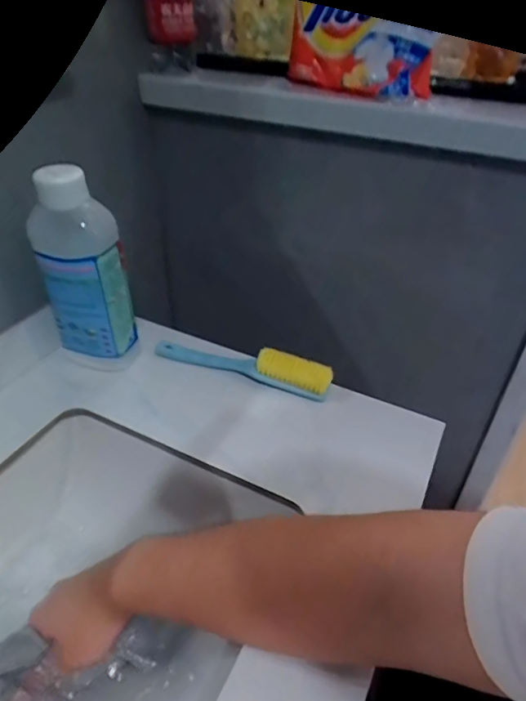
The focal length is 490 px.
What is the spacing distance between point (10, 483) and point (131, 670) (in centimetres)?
23.7

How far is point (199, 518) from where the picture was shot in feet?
1.654

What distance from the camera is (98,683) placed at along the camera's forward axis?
413mm

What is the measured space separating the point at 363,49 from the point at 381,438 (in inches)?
16.91

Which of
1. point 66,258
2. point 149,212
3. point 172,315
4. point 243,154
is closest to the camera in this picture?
point 66,258

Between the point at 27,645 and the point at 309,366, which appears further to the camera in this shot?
the point at 309,366

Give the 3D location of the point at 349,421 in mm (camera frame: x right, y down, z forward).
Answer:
(99, 80, 551)

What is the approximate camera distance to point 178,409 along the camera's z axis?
0.558 meters

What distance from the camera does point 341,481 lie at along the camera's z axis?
1.668 ft

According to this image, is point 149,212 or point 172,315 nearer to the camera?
point 149,212

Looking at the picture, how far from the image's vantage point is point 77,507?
0.551 m

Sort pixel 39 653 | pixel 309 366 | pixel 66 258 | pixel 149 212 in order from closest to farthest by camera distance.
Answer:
pixel 39 653 < pixel 66 258 < pixel 309 366 < pixel 149 212

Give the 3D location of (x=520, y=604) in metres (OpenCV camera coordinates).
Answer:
(0.129, 0.127, 0.243)

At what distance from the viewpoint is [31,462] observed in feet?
1.783

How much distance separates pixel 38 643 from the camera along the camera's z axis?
0.411 m

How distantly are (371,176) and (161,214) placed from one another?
0.337 m

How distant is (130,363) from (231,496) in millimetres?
226

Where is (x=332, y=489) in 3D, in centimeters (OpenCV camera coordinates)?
(7.2, 14.3, 49.9)

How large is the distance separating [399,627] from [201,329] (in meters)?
0.651

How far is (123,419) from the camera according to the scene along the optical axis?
54.7 centimetres

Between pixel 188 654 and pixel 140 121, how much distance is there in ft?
2.125

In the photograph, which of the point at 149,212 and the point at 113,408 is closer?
the point at 113,408

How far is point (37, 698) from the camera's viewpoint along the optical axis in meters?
0.396
